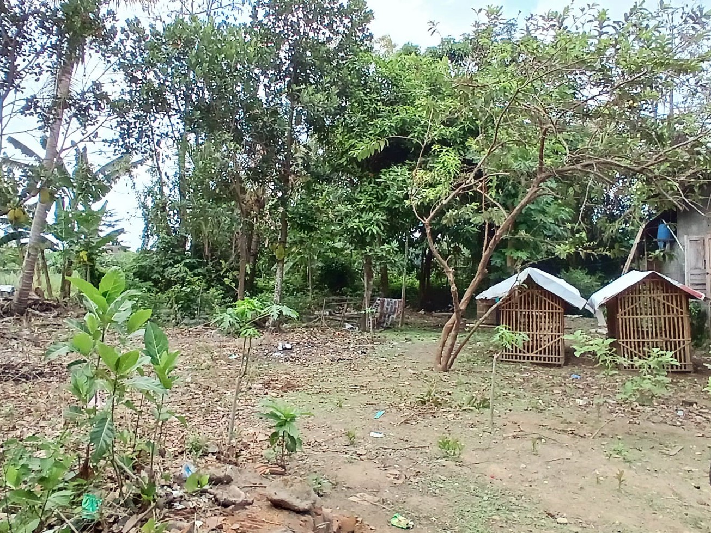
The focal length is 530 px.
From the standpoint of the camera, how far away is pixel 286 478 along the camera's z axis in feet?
10.8

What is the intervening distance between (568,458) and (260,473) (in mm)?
2288

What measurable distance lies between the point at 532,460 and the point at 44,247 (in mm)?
8520

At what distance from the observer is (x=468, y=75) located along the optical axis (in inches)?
229

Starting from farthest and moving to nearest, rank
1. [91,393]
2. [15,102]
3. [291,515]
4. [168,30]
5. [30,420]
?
[168,30]
[15,102]
[30,420]
[291,515]
[91,393]

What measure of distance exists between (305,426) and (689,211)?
8.69 m

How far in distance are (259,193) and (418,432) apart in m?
7.16

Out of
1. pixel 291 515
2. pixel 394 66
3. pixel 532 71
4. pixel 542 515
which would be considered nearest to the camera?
pixel 291 515

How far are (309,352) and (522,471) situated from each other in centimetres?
503

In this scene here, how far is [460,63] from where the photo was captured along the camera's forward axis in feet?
34.1

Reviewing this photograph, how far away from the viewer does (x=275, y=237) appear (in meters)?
11.2

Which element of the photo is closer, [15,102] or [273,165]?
[15,102]

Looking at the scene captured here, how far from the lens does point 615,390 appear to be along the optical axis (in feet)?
20.2

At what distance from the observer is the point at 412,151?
11566 millimetres

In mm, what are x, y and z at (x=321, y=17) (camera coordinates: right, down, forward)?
(-665, -4756, 10119)

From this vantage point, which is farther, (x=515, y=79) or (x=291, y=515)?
(x=515, y=79)

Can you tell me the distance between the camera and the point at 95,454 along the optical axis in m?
1.97

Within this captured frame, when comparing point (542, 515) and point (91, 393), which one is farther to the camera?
point (542, 515)

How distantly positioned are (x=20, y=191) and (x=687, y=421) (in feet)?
25.6

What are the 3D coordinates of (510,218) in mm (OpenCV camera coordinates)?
(1785, -556, 6286)

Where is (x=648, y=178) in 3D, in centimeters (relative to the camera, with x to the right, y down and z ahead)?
(322, -97, 607)

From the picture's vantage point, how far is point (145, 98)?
9.55 m

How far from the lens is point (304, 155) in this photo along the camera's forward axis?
1044cm
